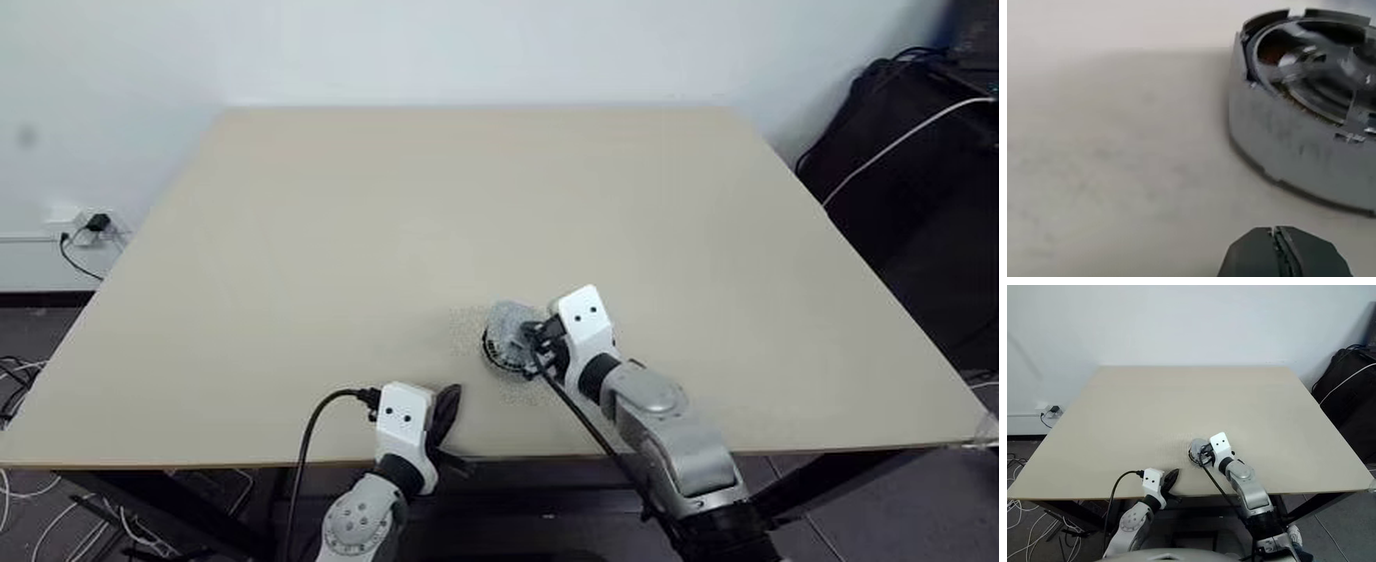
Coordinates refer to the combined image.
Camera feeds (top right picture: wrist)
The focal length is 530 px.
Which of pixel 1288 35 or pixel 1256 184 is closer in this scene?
pixel 1256 184

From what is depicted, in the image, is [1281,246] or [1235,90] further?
[1235,90]

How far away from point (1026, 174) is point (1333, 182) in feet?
0.285

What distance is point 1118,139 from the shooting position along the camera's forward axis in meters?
0.169

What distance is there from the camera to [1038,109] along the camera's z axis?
17.7cm

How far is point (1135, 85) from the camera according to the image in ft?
0.641

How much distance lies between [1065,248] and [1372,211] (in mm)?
88

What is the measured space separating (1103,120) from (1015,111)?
0.027 metres

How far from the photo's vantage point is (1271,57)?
0.176 meters

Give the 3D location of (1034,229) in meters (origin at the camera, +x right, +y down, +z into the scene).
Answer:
(-0.039, 0.023, 0.135)

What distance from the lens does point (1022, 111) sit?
0.175 metres

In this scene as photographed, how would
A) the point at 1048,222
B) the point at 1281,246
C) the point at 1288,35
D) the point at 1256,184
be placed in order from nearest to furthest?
the point at 1281,246 → the point at 1048,222 → the point at 1256,184 → the point at 1288,35

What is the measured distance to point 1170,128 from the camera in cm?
17.7

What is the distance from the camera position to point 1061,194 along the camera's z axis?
146 mm

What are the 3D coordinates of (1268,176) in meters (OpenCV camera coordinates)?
(0.024, 0.012, 0.163)

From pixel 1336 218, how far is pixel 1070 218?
75 mm

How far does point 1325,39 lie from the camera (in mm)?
189
